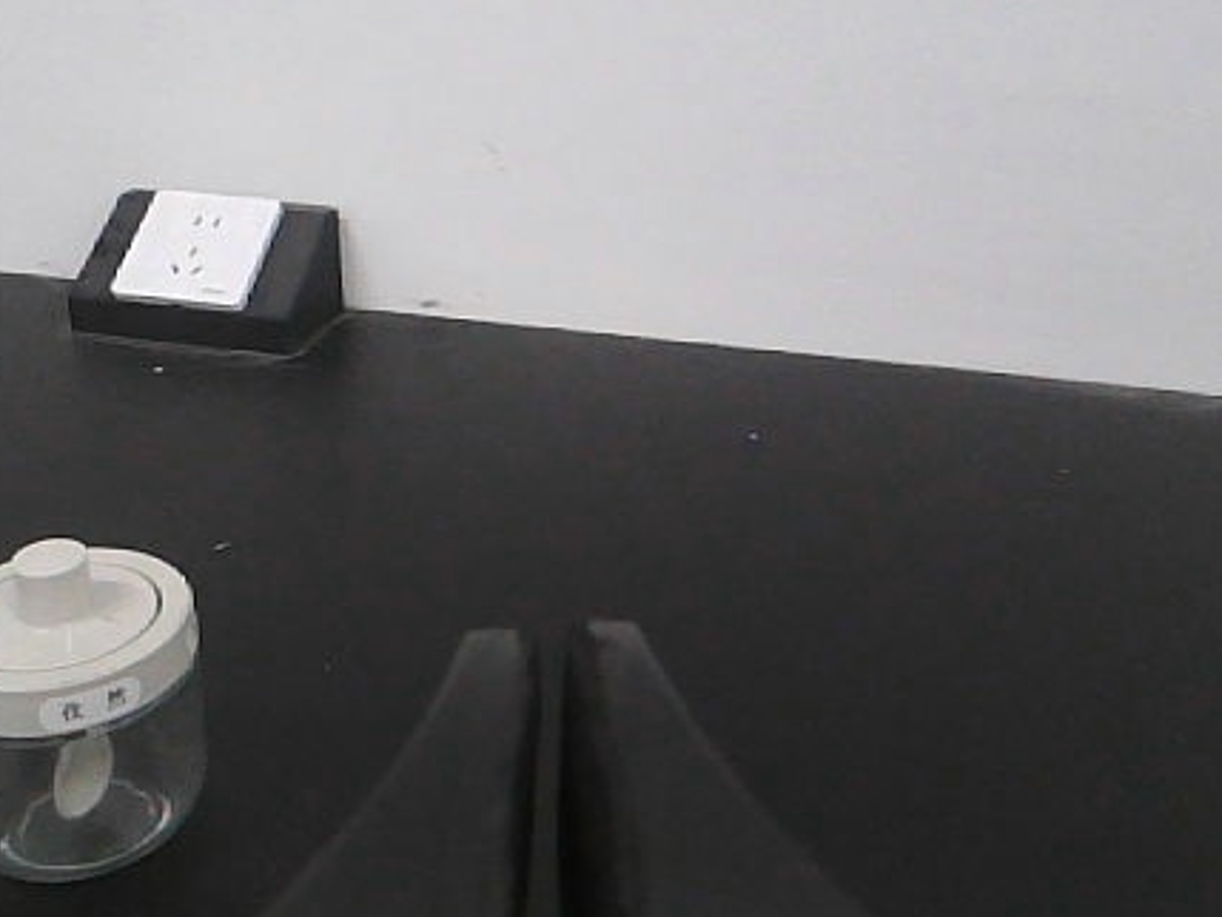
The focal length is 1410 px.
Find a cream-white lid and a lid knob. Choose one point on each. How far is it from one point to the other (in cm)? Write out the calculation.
Cream-white lid: pixel (52, 645), depth ≈ 42.0 cm
Lid knob: pixel (52, 582), depth ≈ 42.2 cm
Offset in the image plane ≈ 1.8 cm
Depth offset = 42.2 - 42.0 = 0.2 cm
Distance = √(offset in the image plane² + depth offset²) = √(1.8² + 0.2²) = 1.8 cm
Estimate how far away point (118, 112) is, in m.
0.906
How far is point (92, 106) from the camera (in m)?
0.908
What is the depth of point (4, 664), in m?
0.412
